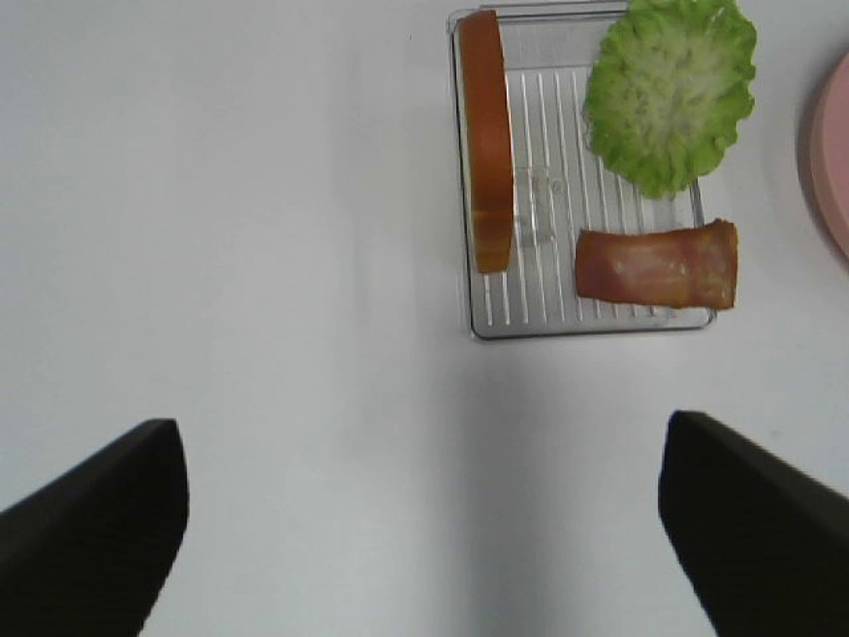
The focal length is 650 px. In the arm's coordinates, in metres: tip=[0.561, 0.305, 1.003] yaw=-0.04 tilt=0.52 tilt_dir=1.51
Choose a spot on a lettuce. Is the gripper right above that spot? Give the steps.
Lettuce: pixel (673, 72)
Spot straight below the gripper: (404, 414)
Error right in the picture ≈ 0.148 m
Error up in the picture ≈ 0.196 m
Picture right, in the arm's axes = (cos(yaw), sin(yaw)) = (cos(-0.04), sin(-0.04)) = (0.999, -0.040)
Picture up, in the arm's axes = (-sin(yaw), cos(yaw)) = (0.040, 0.999)
Move = error right × picture right + error up × picture up = 0.148 × (0.999, -0.040) + 0.196 × (0.040, 0.999) = (0.156, 0.190) m
New position = tip + move = (0.561, 0.305) + (0.156, 0.190) = (0.717, 0.495) m
Length of the move = √(0.156² + 0.190²) = 0.246 m
Lined up (within 0.02 m)? 0.246 ≥ 0.02, so no
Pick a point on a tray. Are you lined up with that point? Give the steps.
Tray: pixel (564, 191)
Spot straight below the gripper: (404, 414)
Error right in the picture ≈ 0.099 m
Error up in the picture ≈ 0.141 m
Picture right, in the arm's axes = (cos(yaw), sin(yaw)) = (cos(-0.04), sin(-0.04)) = (0.999, -0.040)
Picture up, in the arm's axes = (-sin(yaw), cos(yaw)) = (0.040, 0.999)
Move = error right × picture right + error up × picture up = 0.099 × (0.999, -0.040) + 0.141 × (0.040, 0.999) = (0.105, 0.137) m
New position = tip + move = (0.561, 0.305) + (0.105, 0.137) = (0.666, 0.442) m
Length of the move = √(0.105² + 0.137²) = 0.173 m
Lined up (within 0.02 m)? 0.173 ≥ 0.02, so no
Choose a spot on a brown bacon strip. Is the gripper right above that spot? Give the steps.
Brown bacon strip: pixel (679, 268)
Spot straight below the gripper: (404, 414)
Error right in the picture ≈ 0.156 m
Error up in the picture ≈ 0.086 m
Picture right, in the arm's axes = (cos(yaw), sin(yaw)) = (cos(-0.04), sin(-0.04)) = (0.999, -0.040)
Picture up, in the arm's axes = (-sin(yaw), cos(yaw)) = (0.040, 0.999)
Move = error right × picture right + error up × picture up = 0.156 × (0.999, -0.040) + 0.086 × (0.040, 0.999) = (0.159, 0.080) m
New position = tip + move = (0.561, 0.305) + (0.159, 0.080) = (0.720, 0.385) m
Length of the move = √(0.159² + 0.080²) = 0.178 m
Lined up (within 0.02 m)? 0.178 ≥ 0.02, so no
